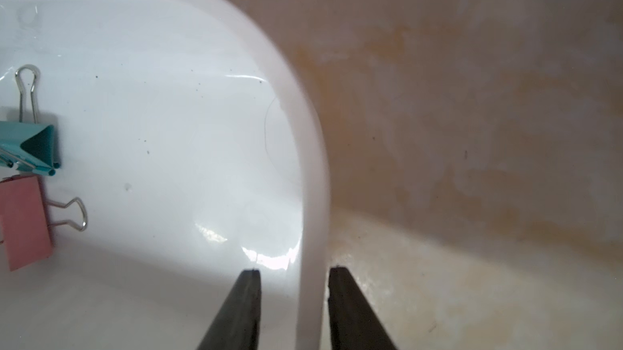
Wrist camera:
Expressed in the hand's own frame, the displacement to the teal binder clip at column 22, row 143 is 15.8 centimetres to the left, 1.4 centimetres up and 7.7 centimetres forward.
